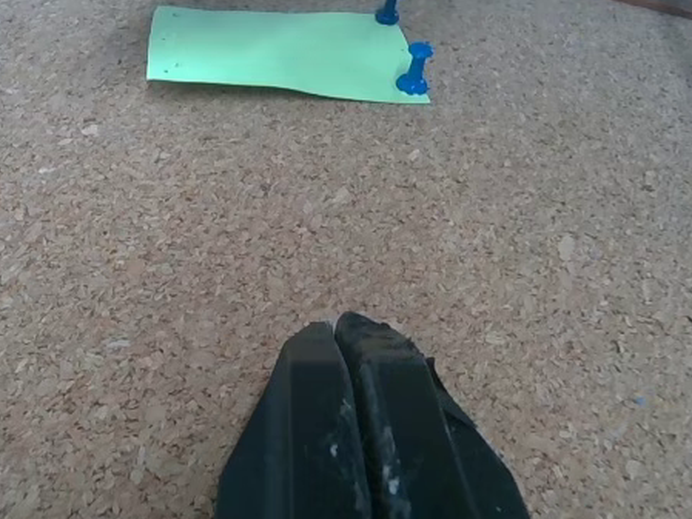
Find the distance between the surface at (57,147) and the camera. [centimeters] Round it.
Approx. 13 centimeters
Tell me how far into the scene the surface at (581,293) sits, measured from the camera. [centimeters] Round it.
Approx. 13 centimeters
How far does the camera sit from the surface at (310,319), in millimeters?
Approx. 111 millimeters
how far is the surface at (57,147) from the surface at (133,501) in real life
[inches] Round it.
Approx. 3 inches
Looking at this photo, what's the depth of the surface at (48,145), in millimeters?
Approx. 132 millimeters
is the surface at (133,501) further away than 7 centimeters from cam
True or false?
True
